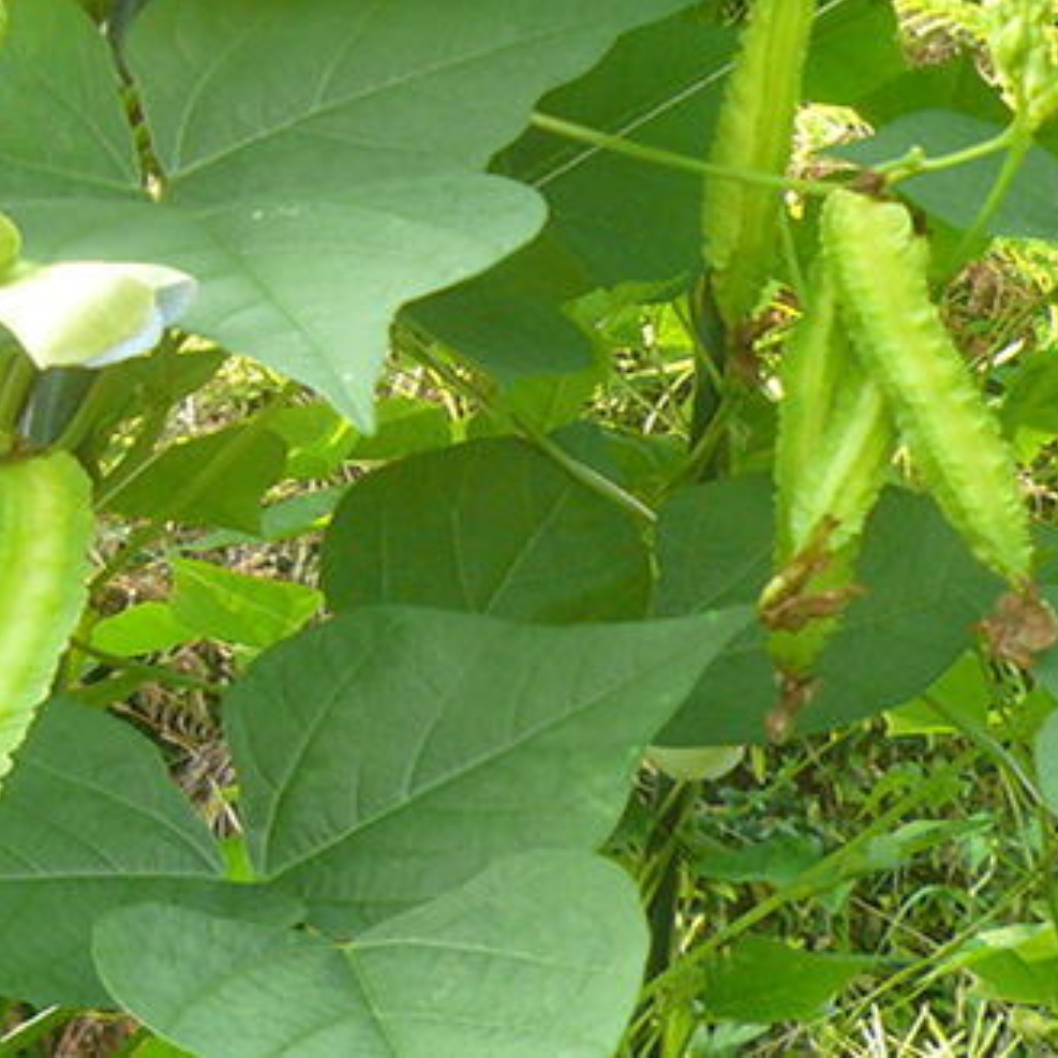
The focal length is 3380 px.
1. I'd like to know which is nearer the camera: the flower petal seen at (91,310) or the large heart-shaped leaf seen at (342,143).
the flower petal
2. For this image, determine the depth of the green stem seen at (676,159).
0.774m
